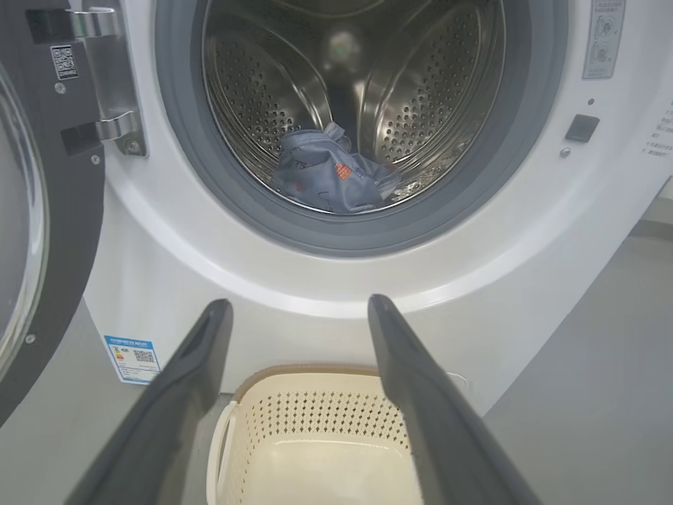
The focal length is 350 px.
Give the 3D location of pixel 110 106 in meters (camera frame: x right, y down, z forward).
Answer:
(-0.178, -0.115, 0.252)

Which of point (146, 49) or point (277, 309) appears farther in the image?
point (277, 309)

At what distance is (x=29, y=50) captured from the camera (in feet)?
0.58

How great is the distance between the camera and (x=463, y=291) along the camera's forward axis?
1.288 feet

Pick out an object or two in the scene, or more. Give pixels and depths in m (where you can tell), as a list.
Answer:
- steel perforated drum [422, 90]
- metal hinge [106, 78]: 0.239 m

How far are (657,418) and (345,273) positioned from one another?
2.070 ft

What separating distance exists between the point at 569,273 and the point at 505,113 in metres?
0.19

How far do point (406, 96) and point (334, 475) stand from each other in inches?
22.69

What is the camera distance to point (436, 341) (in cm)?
44.3

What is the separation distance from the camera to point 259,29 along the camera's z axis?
47.2 centimetres

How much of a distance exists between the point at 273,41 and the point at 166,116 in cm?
29.0

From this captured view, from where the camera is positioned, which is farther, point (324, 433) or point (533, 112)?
point (324, 433)

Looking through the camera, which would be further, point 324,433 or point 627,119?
point 324,433

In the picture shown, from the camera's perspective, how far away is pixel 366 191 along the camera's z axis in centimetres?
41.9

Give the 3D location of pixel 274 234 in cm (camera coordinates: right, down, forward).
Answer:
(-6.4, -1.8, 35.2)

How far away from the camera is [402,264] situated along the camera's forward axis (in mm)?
389

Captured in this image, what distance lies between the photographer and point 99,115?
0.801 ft

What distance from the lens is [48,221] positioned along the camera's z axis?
217 millimetres
